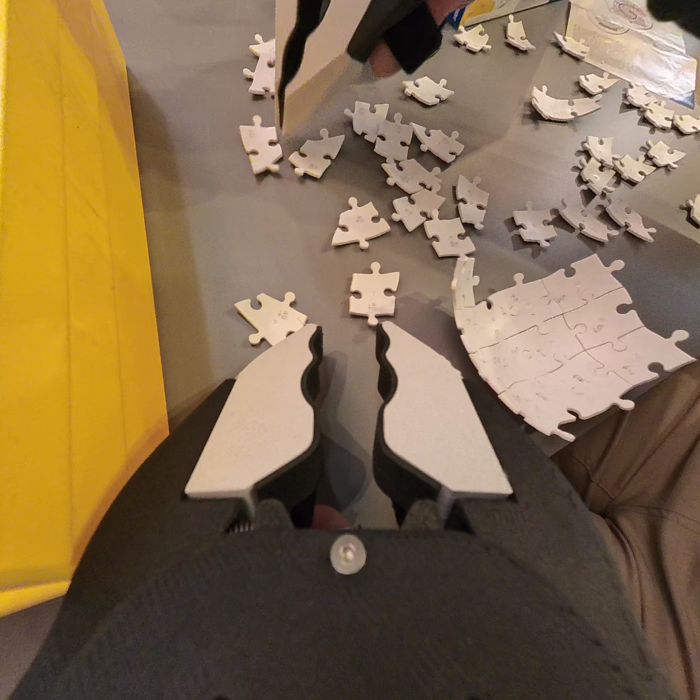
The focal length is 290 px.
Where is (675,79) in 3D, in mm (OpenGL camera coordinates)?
(346, 288, -313)

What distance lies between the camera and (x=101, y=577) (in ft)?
0.163

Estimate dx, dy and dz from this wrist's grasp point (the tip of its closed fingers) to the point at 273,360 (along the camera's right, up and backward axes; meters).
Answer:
(-0.026, -0.014, 0.042)

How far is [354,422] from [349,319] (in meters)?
0.056

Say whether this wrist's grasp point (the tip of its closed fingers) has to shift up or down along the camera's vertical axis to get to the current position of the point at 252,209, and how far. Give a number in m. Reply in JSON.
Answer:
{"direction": "up", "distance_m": 0.074}

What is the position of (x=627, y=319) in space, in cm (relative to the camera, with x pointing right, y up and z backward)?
(15.2, 1.6, -16.1)

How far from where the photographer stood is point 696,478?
0.702 ft

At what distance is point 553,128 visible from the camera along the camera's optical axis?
0.825ft

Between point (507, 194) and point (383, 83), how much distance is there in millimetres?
132

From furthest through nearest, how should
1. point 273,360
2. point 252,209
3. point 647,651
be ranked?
point 252,209 → point 273,360 → point 647,651

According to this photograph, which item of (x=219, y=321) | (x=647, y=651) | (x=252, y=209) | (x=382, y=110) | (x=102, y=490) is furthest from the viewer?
(x=382, y=110)

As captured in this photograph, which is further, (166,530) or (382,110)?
(382,110)

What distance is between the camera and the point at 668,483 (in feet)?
0.730

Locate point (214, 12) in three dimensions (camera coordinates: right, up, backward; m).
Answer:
(-0.103, 0.257, -0.223)

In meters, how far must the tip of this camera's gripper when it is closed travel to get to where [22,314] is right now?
0.109

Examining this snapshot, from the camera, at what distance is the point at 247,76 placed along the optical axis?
0.678 feet

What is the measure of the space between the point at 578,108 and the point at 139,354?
1.254ft

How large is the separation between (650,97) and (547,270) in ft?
0.883

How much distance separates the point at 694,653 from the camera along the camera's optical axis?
16.3cm

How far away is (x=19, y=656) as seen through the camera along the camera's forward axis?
0.104 meters

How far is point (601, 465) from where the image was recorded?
25.6 centimetres

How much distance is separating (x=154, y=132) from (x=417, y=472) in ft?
0.787

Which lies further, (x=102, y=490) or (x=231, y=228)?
(x=231, y=228)

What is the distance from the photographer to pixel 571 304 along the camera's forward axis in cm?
17.4

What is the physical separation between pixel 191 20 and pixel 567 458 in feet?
1.547

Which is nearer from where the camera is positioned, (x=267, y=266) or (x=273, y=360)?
(x=273, y=360)

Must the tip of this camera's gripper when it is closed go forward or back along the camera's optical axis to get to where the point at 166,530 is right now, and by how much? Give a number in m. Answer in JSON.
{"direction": "back", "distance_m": 0.087}
